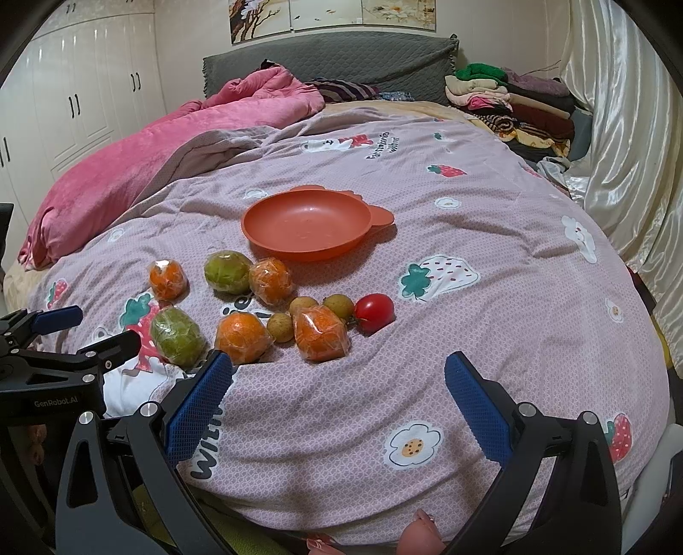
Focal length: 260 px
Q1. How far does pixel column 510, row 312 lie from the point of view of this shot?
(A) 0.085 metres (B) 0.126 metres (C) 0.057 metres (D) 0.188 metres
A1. D

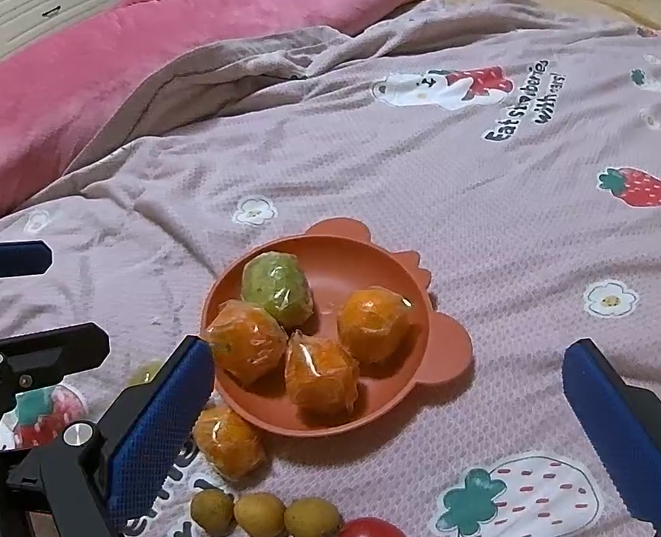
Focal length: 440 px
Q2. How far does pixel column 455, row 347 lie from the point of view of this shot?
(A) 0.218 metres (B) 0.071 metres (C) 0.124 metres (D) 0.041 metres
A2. A

